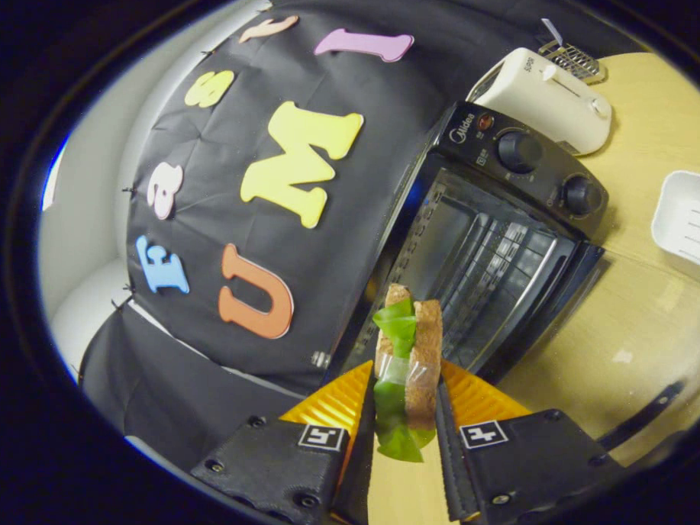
1. Which one's further back, the spot at x=224, y=131 or the spot at x=472, y=133?
spot at x=224, y=131
2. How far from the camera would you say the spot at x=462, y=333 is? Report lengths in centimetres. Number only.
29.9
3. Depth of the spot at x=280, y=264 from the viewer? Report lengths in centimetres. Number only.
71.7
